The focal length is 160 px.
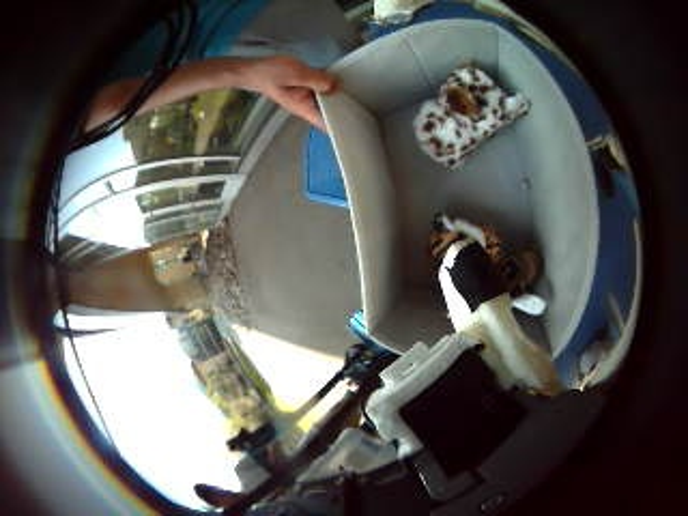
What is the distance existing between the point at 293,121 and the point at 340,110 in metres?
1.861

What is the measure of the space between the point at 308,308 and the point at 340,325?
542mm

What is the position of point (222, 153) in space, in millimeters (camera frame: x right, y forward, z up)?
(-1657, 1721, 1379)

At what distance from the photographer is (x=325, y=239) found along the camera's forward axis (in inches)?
61.48

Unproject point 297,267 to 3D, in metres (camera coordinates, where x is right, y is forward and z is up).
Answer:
(-0.548, 1.985, -0.178)

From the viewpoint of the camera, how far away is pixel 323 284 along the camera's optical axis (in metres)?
1.762

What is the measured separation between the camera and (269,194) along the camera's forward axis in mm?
2002

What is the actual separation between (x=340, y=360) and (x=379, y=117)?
94.74 inches

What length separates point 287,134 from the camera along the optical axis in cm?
152.7

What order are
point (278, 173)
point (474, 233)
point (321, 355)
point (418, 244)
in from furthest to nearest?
point (321, 355)
point (278, 173)
point (418, 244)
point (474, 233)

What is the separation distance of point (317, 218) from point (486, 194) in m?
1.476

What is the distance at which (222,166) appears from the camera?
6.804 ft

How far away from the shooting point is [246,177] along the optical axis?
234.6 cm

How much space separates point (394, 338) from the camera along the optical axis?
18.6cm

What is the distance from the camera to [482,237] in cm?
15.7

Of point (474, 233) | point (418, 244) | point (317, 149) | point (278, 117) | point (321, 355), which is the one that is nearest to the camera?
point (474, 233)

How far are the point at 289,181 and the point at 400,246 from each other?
1760 millimetres

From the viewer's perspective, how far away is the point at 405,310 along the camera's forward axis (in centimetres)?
22.8

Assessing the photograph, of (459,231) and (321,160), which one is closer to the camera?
(459,231)

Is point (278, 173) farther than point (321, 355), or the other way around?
point (321, 355)

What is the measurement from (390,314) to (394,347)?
54 millimetres

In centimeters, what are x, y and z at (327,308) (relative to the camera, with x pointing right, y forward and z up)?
(-16.5, 182.7, -63.4)

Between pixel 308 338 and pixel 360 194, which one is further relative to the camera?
pixel 308 338
